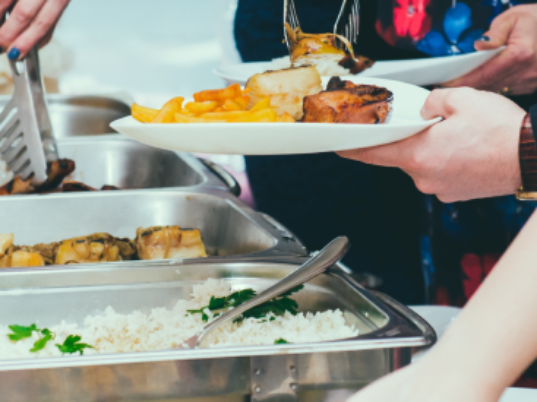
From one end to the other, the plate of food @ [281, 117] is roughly two hundred fifteen millimetres.
